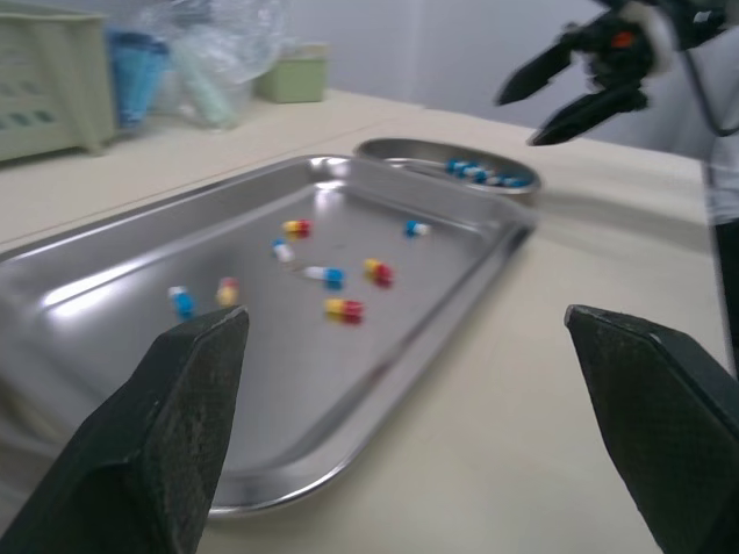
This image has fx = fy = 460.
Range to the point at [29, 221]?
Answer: 31 centimeters.
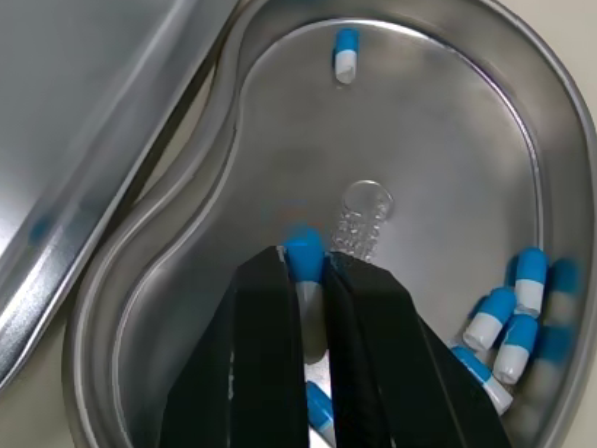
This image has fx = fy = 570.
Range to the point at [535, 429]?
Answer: 13 centimeters.
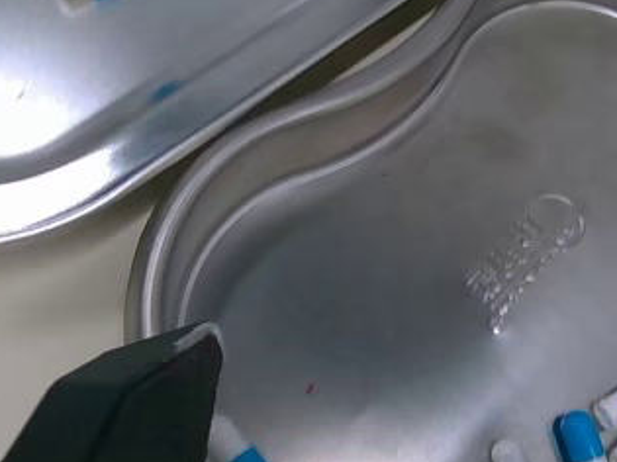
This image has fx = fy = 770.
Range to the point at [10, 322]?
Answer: 16 centimeters.
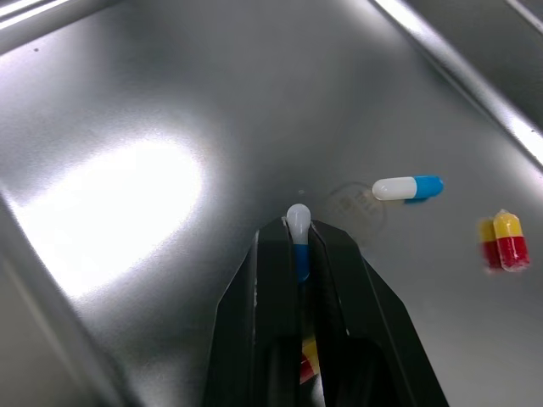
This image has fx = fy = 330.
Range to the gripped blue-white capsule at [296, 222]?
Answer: 10 centimeters.
